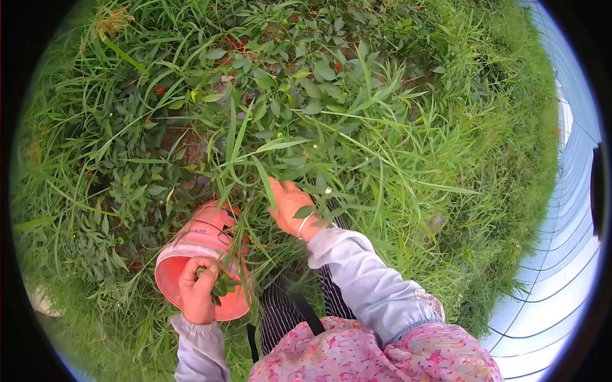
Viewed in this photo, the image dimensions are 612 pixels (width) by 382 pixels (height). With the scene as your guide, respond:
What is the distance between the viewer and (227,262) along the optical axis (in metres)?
0.429

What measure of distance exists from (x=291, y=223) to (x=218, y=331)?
0.240 m

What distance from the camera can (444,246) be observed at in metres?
1.000

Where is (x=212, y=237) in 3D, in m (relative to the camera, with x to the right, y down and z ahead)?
(-0.264, 0.128, 0.484)

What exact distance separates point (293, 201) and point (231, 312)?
1.528ft

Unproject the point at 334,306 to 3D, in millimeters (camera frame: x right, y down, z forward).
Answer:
(58, 258, 381)

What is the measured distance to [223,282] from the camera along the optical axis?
0.277m

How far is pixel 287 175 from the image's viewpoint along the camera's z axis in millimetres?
406

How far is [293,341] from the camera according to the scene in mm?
370

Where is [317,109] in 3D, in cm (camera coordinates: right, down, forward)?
(2.0, -17.1, 38.3)

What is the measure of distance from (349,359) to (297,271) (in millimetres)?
752

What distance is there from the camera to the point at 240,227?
0.512m

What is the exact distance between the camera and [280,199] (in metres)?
0.355

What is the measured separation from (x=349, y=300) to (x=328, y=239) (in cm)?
11.5

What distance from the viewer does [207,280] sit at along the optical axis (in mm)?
247

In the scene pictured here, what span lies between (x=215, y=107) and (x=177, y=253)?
36.4 cm

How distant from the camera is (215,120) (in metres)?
0.430
